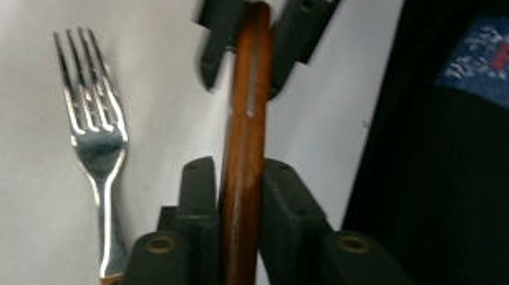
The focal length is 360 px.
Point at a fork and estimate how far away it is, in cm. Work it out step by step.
Pixel: (96, 121)
Endpoints: (78, 159), (125, 150)
Size in pixels = √((125 − 78)² + (159 − 150)²) = 48 px
True size ≈ 2.1 cm
Depth = focal length × true size / size in pixels = 360 × 2.1 / 48 = 15.8 cm
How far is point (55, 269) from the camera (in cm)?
15.3
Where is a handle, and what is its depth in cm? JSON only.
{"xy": [242, 161], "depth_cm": 8.6}
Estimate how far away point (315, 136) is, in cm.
16.7
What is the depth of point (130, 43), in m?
0.171
